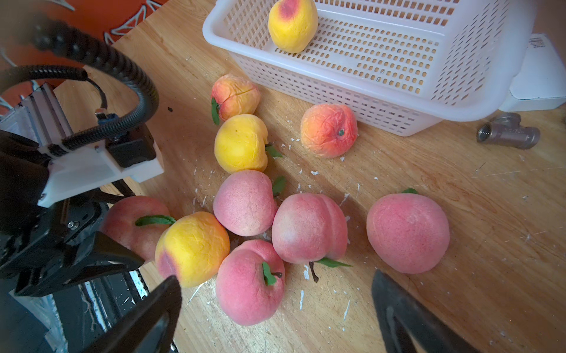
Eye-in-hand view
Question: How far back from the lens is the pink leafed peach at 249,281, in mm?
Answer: Approximately 184 mm

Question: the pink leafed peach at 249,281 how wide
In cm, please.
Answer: Approximately 6.8 cm

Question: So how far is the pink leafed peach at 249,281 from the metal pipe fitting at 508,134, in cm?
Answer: Approximately 33.9 cm

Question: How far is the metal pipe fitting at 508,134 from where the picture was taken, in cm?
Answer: Approximately 23.8 cm

